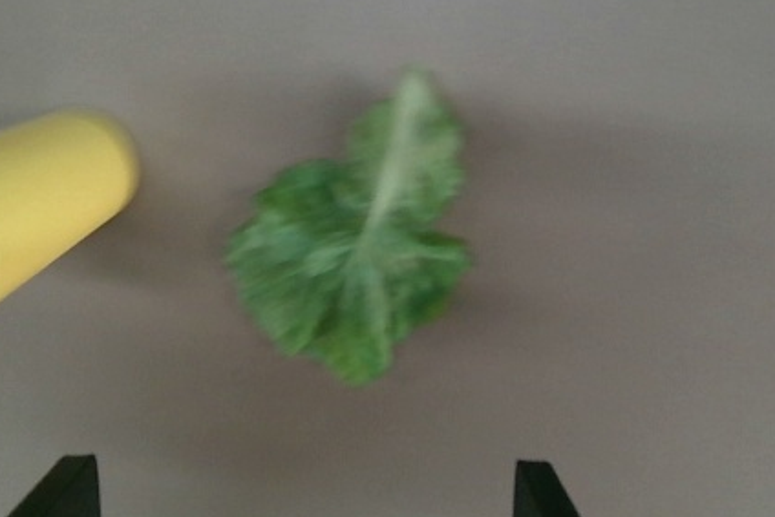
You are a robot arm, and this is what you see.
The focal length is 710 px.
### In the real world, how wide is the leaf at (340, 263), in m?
0.130 m

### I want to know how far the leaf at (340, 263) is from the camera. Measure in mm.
353 mm

